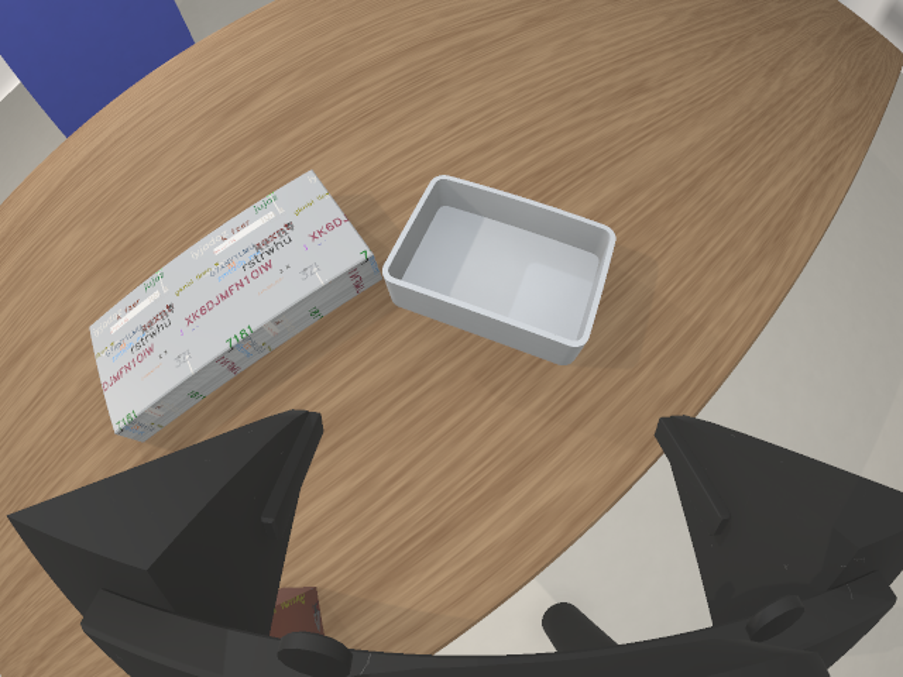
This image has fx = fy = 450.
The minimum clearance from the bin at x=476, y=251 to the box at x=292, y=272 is 8 mm.
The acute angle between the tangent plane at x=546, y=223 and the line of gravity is 0°.
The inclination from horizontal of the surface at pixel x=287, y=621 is 90°.
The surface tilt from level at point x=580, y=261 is 0°.
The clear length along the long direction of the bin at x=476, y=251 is 94 mm.
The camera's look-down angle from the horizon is 69°.
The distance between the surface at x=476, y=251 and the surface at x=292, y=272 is 95 mm.
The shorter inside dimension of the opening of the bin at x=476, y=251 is 64 mm.
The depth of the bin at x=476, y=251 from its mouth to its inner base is 23 mm.
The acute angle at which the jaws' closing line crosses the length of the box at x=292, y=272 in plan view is 36°.
